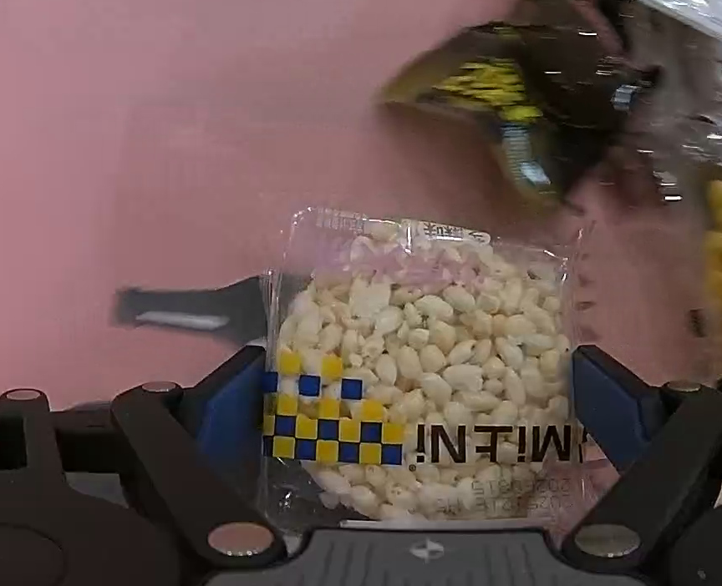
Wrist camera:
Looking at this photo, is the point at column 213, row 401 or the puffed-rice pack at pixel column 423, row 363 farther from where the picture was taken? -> It's the puffed-rice pack at pixel column 423, row 363.
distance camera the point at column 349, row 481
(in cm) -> I'd estimate 12.8 cm.
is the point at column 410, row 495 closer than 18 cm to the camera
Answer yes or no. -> Yes.
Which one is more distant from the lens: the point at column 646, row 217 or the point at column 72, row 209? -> the point at column 646, row 217
